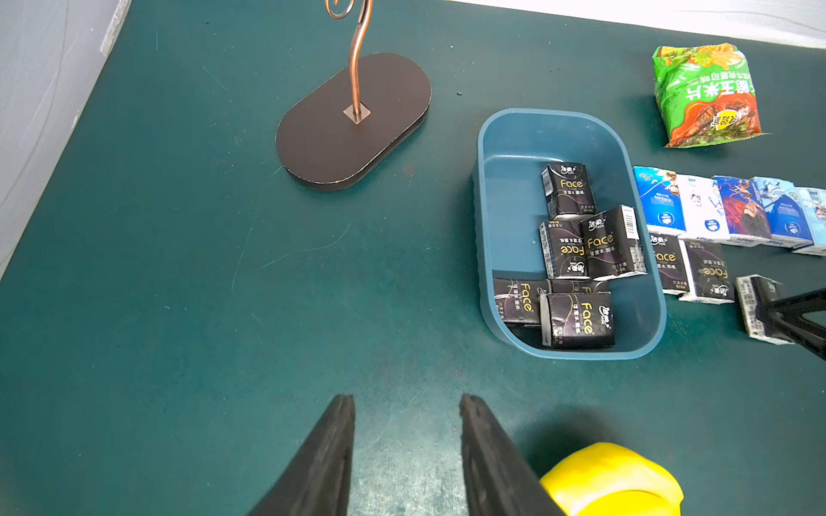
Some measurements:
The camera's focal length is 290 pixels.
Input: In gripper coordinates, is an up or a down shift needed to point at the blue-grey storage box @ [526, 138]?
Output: Up
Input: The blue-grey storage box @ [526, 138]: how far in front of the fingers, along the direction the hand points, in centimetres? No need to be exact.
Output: About 30 cm
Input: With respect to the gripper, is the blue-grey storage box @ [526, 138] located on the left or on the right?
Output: Right
